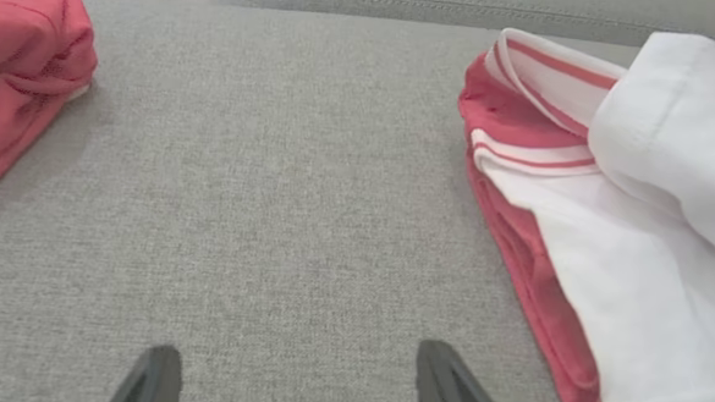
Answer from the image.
Input: How much farther away does pixel x=207, y=171 sit than pixel x=84, y=244? [cm] Digits only.
Output: 4.0
Input: How much farther away does pixel x=500, y=175 sit than pixel x=529, y=345? [cm] Digits only.
Output: 3.2
Input: Q: distance between pixel x=500, y=175 and pixel x=330, y=188? [cm] Digits only.
Output: 6.1
